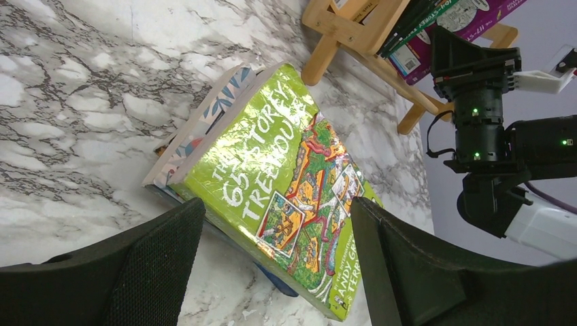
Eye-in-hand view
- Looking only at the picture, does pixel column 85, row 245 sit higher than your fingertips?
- No.
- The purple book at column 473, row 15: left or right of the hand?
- Right.
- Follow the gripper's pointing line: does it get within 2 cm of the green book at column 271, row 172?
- No.
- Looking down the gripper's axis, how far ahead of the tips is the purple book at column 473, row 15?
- 33.7 cm.
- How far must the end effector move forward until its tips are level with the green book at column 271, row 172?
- 5.8 cm.
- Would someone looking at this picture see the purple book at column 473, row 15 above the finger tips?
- Yes.
